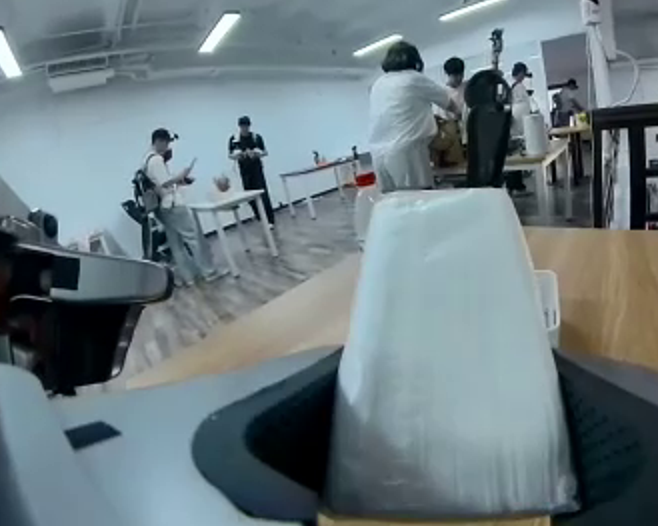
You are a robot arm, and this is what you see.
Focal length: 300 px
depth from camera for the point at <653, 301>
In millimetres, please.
257 mm
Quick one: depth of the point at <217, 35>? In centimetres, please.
363.0 cm
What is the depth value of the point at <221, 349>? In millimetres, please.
550 mm
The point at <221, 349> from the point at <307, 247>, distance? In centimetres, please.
310.3 cm
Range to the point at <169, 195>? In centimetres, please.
332.3 cm
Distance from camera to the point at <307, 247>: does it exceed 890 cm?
No
